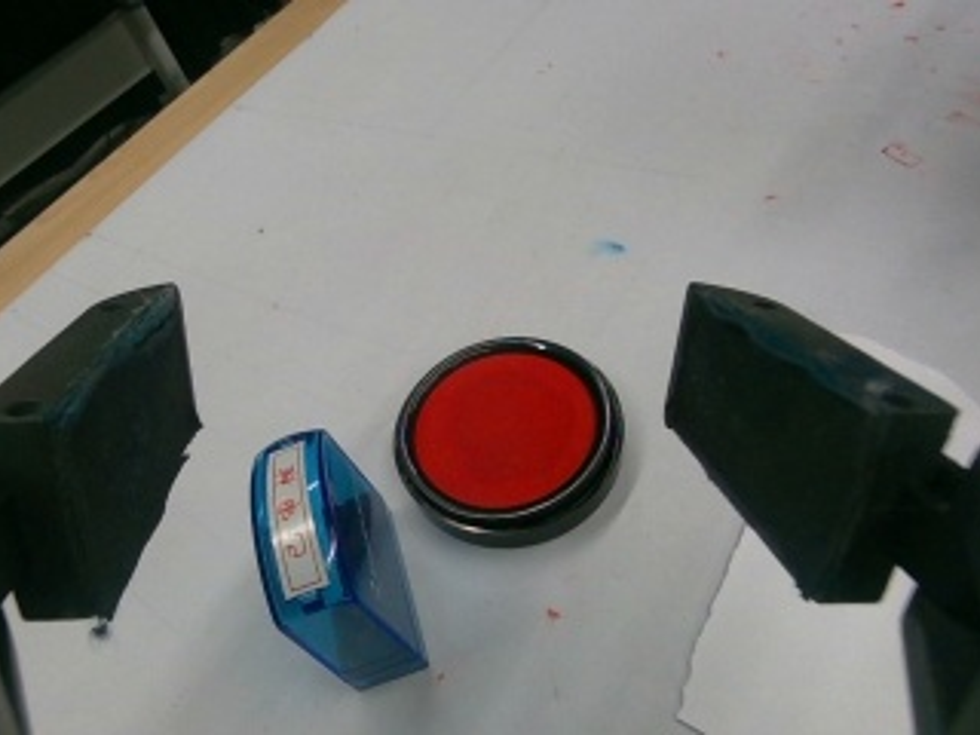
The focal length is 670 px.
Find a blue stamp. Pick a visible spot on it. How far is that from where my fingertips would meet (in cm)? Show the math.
Where the fingertips would meet: at (428, 339), depth ~ 10.8 cm
Blue stamp: at (338, 558), depth ~ 14.3 cm
Forward = object depth - fingertip depth = 14.3 - 10.8 = 3.5 cm
Right of the fingertips ~ -1.8 cm
Down from the fingertips ~ 4.6 cm
Total distance = sqrt(forward**2 + right**2 + down**2) = sqrt(3.5**2 + (-1.8)**2 + 4.6**2) = 6.1 cm
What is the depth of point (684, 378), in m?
0.105
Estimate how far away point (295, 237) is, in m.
0.310
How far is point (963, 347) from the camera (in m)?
0.189
